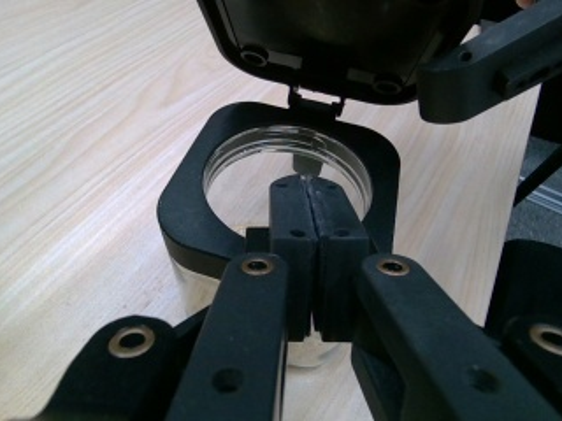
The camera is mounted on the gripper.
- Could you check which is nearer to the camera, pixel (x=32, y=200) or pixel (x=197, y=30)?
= pixel (x=32, y=200)
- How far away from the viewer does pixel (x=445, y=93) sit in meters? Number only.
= 0.096
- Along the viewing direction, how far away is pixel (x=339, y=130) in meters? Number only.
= 0.148
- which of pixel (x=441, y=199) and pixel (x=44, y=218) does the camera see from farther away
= pixel (x=441, y=199)
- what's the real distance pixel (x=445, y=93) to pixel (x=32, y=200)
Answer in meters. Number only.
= 0.222
